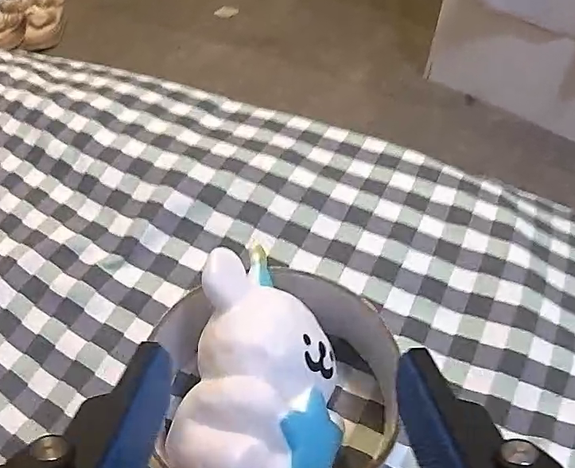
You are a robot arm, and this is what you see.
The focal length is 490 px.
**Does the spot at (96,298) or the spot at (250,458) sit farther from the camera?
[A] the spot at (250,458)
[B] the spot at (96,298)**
B

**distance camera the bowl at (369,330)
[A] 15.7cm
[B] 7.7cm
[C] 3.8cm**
A

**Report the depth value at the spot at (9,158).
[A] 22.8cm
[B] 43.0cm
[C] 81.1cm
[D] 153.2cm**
A

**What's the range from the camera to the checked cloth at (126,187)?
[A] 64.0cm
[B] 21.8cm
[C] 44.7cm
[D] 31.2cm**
B

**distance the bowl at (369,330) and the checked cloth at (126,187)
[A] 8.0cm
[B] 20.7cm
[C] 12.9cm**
C

